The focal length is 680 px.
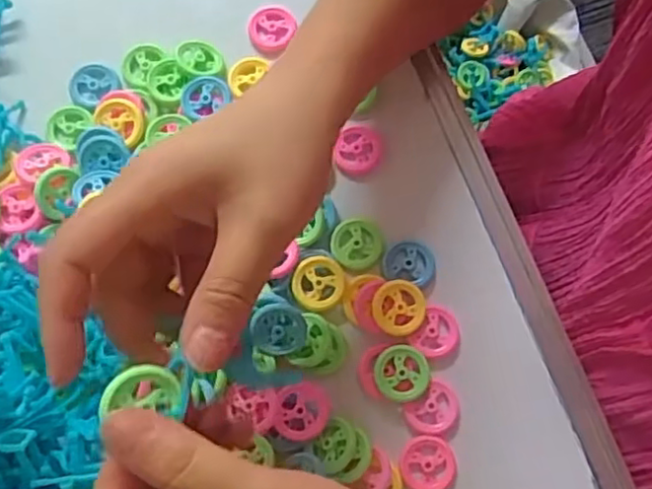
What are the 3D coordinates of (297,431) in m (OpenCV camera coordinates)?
(-0.015, 0.097, 0.353)

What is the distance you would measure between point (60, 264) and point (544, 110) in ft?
1.30

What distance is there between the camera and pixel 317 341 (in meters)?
0.37

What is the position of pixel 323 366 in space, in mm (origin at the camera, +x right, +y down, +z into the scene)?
(-2, 66, 369)

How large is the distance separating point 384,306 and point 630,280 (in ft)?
0.42

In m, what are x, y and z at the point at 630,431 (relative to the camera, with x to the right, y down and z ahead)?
(0.164, 0.100, 0.357)

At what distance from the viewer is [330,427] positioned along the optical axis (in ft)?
1.17

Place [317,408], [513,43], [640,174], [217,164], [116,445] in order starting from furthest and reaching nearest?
[513,43] > [317,408] > [640,174] > [217,164] > [116,445]

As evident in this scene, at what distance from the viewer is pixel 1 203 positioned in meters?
0.39

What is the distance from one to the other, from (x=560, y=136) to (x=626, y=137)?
3.14 inches

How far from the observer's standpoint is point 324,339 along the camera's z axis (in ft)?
1.21

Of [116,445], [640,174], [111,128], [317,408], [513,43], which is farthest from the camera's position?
[513,43]

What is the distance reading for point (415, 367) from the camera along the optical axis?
1.198ft

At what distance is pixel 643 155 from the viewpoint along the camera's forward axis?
1.038 feet

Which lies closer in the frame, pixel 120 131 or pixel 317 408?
pixel 317 408

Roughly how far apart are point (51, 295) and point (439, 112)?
10.32 inches

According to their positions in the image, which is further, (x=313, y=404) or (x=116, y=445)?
(x=313, y=404)

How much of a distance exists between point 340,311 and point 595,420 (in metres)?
0.15

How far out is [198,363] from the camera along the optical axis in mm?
243

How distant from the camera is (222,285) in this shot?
24.7cm

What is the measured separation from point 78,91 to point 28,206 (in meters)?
0.08

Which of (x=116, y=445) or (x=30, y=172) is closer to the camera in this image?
(x=116, y=445)

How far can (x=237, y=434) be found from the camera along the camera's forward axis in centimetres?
27.2
